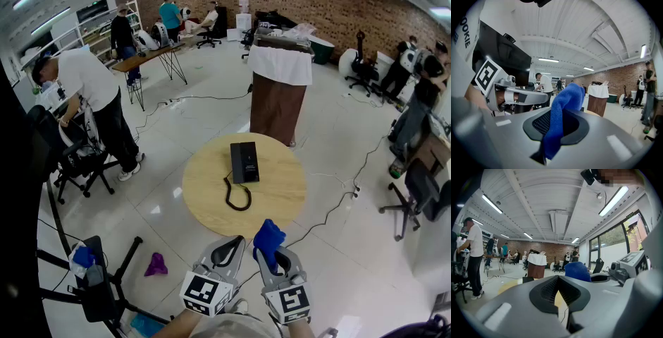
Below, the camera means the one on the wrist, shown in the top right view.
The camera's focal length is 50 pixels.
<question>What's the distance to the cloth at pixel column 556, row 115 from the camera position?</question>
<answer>0.08 meters</answer>
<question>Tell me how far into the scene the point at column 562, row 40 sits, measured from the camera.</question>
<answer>1.73 meters</answer>
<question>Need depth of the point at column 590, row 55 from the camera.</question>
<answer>2.27 meters</answer>
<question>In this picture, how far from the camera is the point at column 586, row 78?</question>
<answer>5.04 meters</answer>
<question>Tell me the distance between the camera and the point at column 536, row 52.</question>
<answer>2.54 meters</answer>
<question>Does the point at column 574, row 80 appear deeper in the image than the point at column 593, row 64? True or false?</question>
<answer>True</answer>
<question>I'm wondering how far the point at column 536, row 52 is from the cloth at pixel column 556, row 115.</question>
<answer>3.32 meters</answer>
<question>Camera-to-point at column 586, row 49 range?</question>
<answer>2.08 meters</answer>
